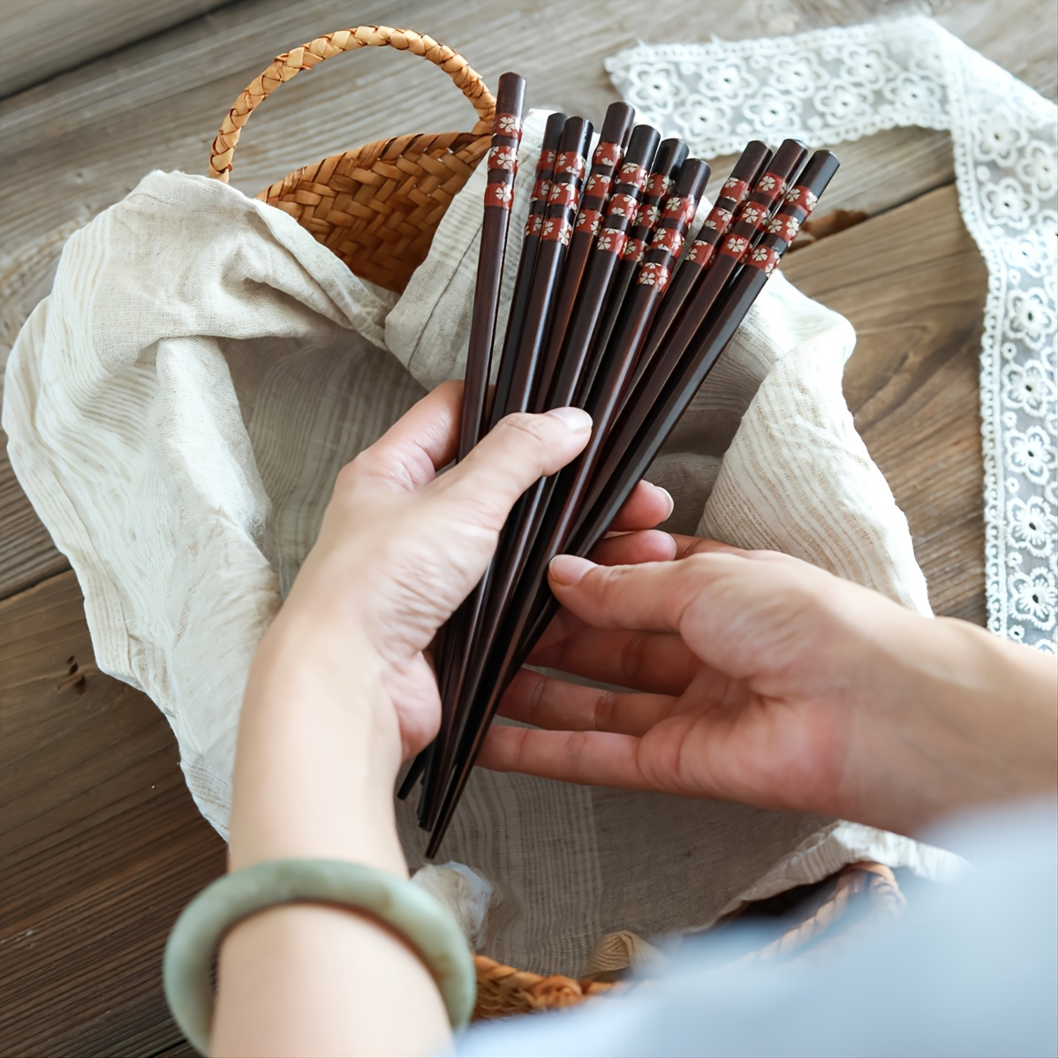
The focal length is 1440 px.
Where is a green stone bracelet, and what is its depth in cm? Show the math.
Position in the image: (313, 888)
Edges: (170, 938), (456, 923)
Size in pixels = √((456 - 170)² + (938 - 923)²) = 286 px
Real size ≈ 6.5 cm
Depth = focal length · real size / size in pixels = 1440 · 6.5 / 286 = 32.7 cm
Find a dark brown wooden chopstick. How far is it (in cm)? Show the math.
Position in the image: (489, 263)
Edges: (410, 787), (516, 73)
Size in pixels = √((516 - 410)² + (787 - 73)²) = 722 px
Real size ≈ 22.8 cm
Depth = focal length · real size / size in pixels = 1440 · 22.8 / 722 = 45.5 cm
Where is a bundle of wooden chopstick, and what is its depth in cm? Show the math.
Position in the image: (592, 359)
Edges: (427, 851), (676, 143)
Size in pixels = √((676 - 427)² + (851 - 143)²) = 751 px
Real size ≈ 23.6 cm
Depth = focal length · real size / size in pixels = 1440 · 23.6 / 751 = 45.3 cm
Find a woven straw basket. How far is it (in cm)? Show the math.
Position in the image: (388, 255)
Edges: (313, 41), (750, 958)
Size in pixels = √((750 - 313)² + (958 - 41)²) = 1016 px
Real size ≈ 33.9 cm
Depth = focal length · real size / size in pixels = 1440 · 33.9 / 1016 = 48.0 cm
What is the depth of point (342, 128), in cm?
59.9
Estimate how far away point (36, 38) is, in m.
0.600
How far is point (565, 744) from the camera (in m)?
0.440
